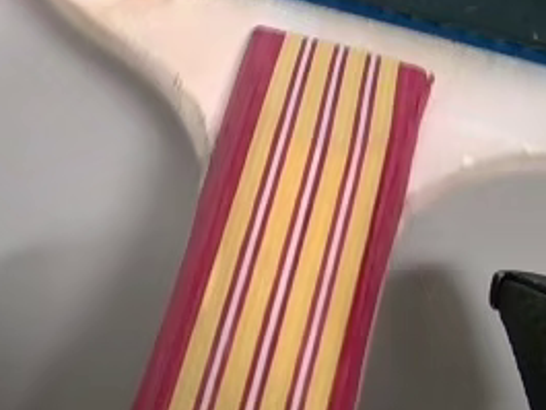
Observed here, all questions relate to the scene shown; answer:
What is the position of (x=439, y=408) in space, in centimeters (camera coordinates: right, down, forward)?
(2.2, 2.7, 11.0)

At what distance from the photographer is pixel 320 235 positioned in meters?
0.100

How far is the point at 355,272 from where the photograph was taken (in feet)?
0.325

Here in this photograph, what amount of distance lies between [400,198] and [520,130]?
2.5 centimetres

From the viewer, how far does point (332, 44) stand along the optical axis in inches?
4.58

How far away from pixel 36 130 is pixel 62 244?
20 millimetres

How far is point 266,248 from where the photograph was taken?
3.86 inches

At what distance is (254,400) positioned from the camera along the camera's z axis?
0.089 meters

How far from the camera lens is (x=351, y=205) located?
10.4 centimetres

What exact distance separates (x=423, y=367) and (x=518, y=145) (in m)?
0.034

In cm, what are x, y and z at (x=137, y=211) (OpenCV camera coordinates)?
(-2.0, 0.1, 12.0)

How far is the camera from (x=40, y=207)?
4.62 inches

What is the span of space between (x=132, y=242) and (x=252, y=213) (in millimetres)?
25

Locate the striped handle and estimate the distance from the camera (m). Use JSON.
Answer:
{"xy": [299, 240], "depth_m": 0.099}

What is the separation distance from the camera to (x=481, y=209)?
0.420 ft
